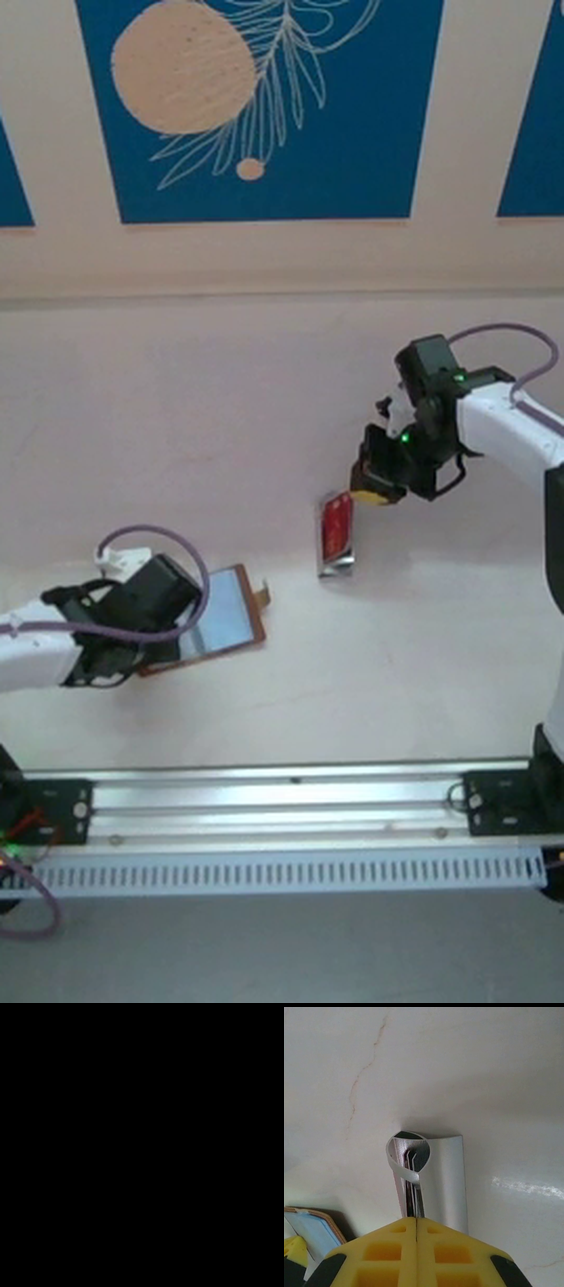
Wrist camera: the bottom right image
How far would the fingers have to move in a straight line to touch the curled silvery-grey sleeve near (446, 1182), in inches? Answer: It's 1.8 in.
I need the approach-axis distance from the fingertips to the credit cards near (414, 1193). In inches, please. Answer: Something like 1.1 in.
